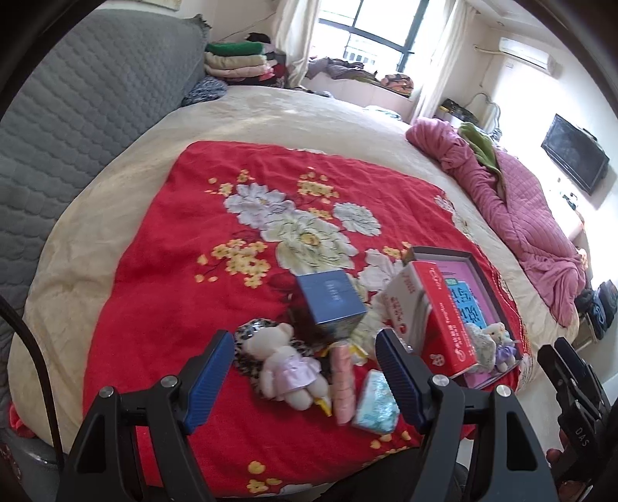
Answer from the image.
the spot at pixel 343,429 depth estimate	9 inches
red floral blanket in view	True
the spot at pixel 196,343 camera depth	10 inches
